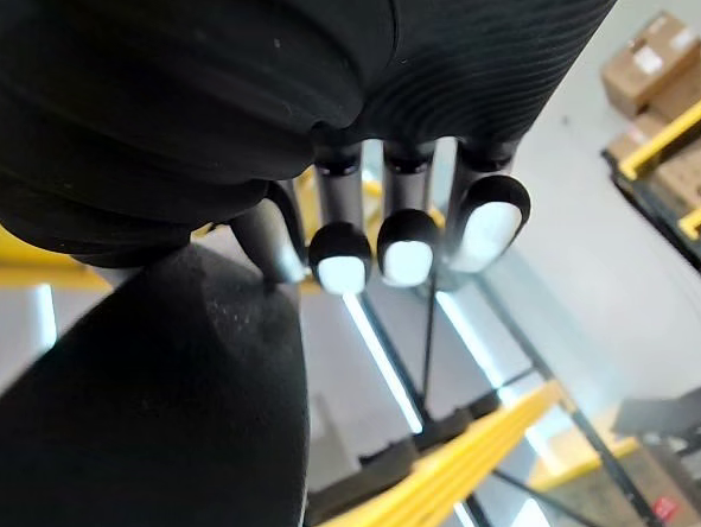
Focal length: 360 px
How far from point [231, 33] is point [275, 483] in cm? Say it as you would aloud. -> Eight centimetres
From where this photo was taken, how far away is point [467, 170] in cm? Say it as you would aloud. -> Eleven centimetres
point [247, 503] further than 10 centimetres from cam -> No
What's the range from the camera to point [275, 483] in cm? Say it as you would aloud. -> Seven centimetres
